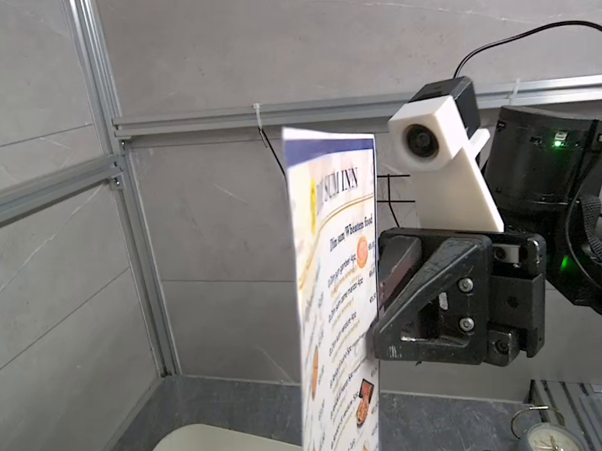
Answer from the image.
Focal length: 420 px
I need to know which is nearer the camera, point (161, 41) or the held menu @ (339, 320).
the held menu @ (339, 320)
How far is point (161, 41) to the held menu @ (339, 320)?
68.0 centimeters
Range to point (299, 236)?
12.3 centimeters
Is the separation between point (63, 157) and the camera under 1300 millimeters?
yep
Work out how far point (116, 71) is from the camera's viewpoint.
74.9 centimeters
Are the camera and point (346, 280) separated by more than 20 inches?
nope
